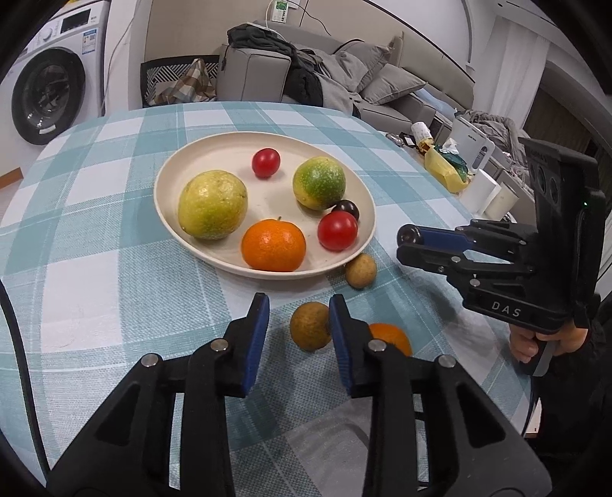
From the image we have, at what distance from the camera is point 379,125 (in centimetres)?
120.4

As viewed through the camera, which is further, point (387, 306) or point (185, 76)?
point (185, 76)

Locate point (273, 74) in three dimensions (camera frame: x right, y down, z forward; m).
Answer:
(-0.106, -0.667, 0.781)

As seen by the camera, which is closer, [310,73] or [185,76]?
[310,73]

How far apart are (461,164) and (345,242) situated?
2.282ft

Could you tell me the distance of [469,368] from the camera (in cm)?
14.3

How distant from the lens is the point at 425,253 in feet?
0.526

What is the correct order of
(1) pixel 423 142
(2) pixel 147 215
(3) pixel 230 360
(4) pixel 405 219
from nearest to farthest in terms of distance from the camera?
(3) pixel 230 360
(2) pixel 147 215
(4) pixel 405 219
(1) pixel 423 142

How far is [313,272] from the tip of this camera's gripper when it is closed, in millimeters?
20

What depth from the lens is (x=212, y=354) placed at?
0.241 ft

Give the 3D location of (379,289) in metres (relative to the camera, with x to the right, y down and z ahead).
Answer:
(0.065, 0.041, 0.180)

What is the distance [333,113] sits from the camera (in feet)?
1.624

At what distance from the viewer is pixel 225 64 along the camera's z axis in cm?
95.8

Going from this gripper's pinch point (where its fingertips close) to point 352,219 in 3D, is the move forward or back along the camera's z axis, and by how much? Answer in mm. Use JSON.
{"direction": "forward", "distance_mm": 45}

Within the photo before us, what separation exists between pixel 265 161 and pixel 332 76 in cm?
114.7

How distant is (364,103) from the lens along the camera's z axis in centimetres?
116.5

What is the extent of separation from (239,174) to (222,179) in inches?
3.55

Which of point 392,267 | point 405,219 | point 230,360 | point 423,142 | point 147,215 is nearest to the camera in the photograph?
point 230,360

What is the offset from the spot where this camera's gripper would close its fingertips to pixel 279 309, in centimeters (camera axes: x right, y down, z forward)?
(-1.3, 1.1, 1.8)

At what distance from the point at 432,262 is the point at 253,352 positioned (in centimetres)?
13.9

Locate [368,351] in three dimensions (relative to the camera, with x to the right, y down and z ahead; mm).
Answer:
(24, 40, 74)

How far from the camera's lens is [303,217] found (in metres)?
0.209

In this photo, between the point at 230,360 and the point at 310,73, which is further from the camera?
the point at 310,73

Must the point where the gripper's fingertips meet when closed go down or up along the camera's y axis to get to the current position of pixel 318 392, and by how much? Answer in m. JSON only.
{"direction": "down", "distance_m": 0.055}

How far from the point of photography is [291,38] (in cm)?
113.8

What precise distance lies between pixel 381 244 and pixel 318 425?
0.553 ft

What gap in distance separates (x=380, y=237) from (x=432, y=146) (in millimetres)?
672
